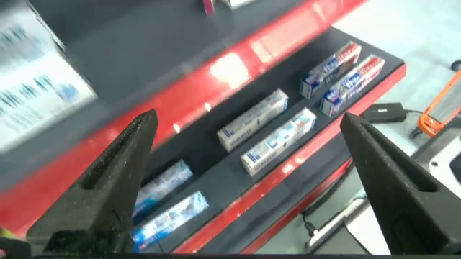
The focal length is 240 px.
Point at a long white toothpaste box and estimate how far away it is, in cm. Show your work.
Position in the image: (297, 126)
Opposite edges: (245, 167), (312, 113)
Size in pixels = √((312 − 245)² + (167 − 113)²) = 86 px
Physical size ≈ 23.1 cm
Distance = focal length × physical size / size in pixels = 240 × 23.1 / 86 = 64.5 cm
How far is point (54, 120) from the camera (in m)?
0.21
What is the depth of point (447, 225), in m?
0.07
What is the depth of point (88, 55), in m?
0.27
